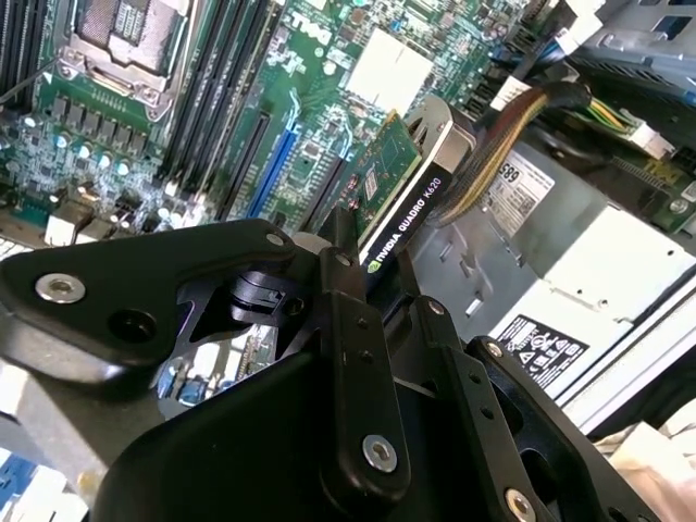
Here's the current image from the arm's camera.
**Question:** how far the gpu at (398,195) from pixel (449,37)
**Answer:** approximately 8.1 in

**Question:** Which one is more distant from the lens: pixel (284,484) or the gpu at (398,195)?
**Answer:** the gpu at (398,195)

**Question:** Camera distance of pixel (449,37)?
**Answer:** approximately 11.0 in

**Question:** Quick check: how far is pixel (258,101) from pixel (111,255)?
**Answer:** approximately 9.5 in

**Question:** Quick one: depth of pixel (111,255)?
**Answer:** approximately 3.0 in

